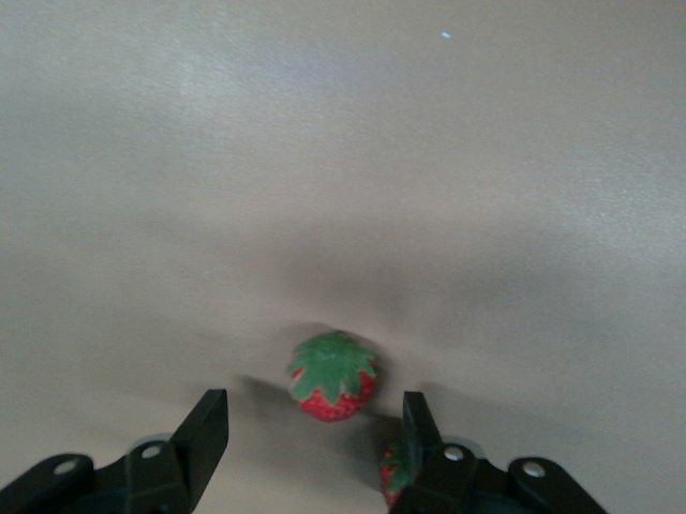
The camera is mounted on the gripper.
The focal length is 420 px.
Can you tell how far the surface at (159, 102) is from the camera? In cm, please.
14.8cm.
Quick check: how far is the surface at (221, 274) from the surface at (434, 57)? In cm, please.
11.0cm.
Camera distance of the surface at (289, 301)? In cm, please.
16.2cm.
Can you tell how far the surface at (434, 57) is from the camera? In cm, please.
14.1cm.
